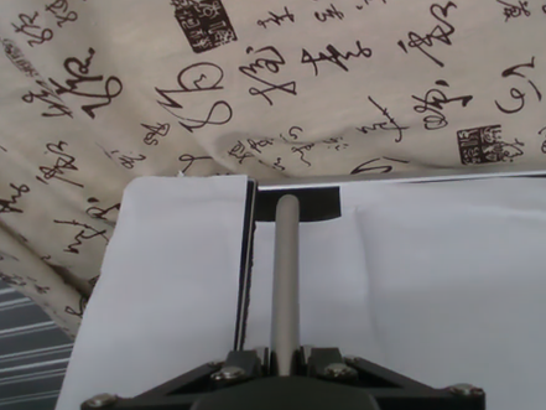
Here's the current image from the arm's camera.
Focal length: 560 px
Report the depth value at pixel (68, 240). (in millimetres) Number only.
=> 442
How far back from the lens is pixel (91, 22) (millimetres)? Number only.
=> 338
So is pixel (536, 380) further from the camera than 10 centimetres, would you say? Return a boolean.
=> true
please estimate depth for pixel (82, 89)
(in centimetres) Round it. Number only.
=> 35
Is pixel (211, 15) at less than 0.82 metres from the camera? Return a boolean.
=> true
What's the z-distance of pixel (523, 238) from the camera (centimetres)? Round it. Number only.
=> 32
